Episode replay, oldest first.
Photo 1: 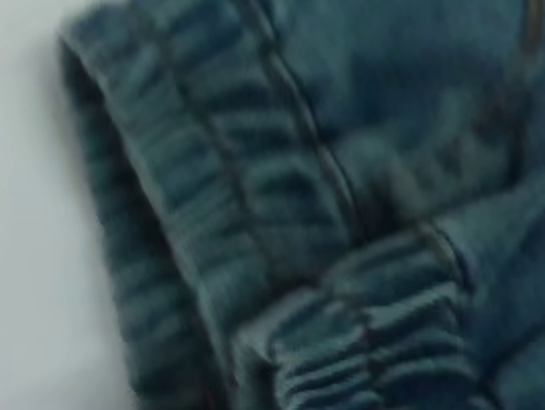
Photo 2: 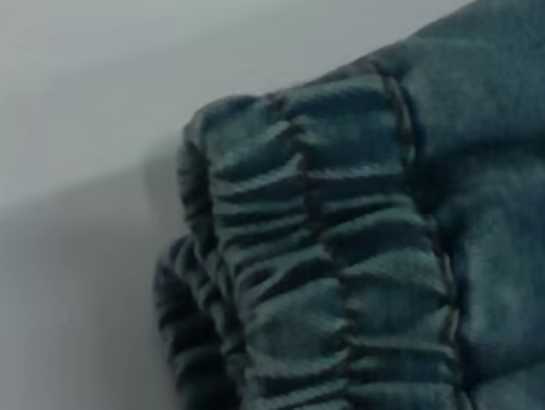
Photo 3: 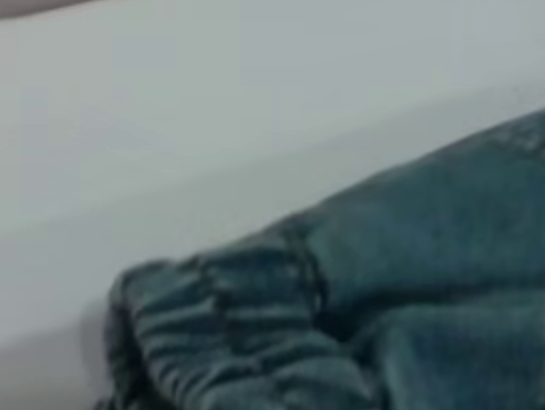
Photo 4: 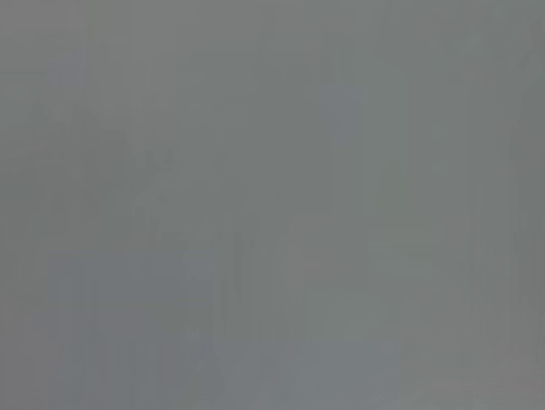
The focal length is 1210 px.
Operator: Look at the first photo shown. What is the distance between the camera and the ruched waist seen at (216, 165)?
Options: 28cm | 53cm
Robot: 28cm
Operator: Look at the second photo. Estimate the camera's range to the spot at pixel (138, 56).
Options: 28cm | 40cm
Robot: 28cm
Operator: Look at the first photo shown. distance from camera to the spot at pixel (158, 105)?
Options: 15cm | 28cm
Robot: 28cm
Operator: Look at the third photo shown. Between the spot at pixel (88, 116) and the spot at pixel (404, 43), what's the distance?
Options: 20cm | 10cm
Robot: 10cm
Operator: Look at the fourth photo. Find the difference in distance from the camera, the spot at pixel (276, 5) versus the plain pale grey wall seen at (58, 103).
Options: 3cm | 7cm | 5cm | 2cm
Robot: 7cm
